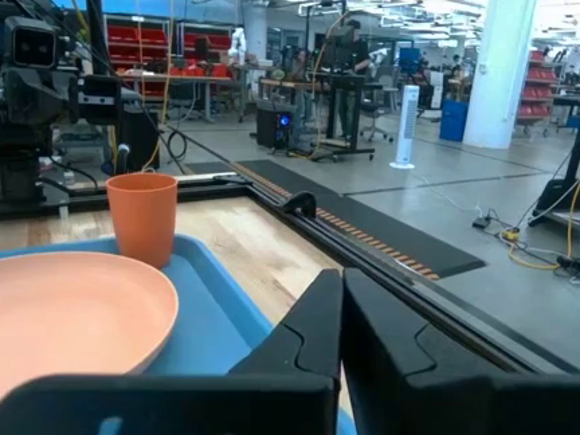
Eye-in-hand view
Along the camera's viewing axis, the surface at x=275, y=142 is four hundred ninety-two centimetres out.
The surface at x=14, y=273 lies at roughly forty-seven centimetres from the camera.
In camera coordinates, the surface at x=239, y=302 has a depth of forty-seven centimetres.
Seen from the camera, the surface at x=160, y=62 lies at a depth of four hundred ninety-nine centimetres.
